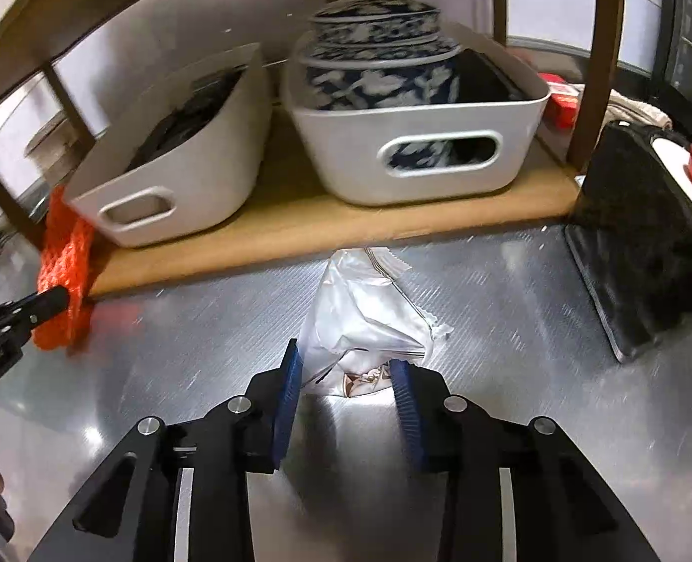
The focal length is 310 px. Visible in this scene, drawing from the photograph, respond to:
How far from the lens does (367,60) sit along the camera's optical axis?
102 millimetres

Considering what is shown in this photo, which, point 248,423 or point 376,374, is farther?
point 376,374

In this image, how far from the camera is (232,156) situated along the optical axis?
0.157 metres

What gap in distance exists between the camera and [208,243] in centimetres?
17.8

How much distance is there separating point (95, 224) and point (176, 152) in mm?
97

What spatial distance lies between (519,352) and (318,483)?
0.104m

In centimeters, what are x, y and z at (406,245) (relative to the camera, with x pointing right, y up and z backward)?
(3.2, 1.9, -16.2)

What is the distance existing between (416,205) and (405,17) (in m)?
0.101

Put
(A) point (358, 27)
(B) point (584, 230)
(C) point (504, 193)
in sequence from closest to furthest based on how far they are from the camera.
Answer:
(A) point (358, 27) < (B) point (584, 230) < (C) point (504, 193)

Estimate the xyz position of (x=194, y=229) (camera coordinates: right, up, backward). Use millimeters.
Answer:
(-97, 33, -177)

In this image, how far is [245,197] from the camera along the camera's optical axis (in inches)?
7.26

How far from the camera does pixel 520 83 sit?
129 millimetres

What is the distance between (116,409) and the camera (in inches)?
5.24

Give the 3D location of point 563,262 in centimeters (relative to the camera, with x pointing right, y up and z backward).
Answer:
(12.1, 1.0, -14.0)

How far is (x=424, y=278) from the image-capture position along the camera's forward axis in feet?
0.492

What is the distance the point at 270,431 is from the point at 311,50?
6.13 inches

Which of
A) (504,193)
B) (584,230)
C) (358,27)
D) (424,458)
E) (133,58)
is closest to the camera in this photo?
(424,458)

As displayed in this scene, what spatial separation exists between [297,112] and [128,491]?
0.150m

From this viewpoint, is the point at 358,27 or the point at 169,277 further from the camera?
the point at 169,277

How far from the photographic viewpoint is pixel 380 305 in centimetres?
11.0

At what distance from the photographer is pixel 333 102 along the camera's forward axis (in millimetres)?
124

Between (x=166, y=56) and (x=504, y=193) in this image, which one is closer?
(x=504, y=193)

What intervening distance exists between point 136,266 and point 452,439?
0.214 meters
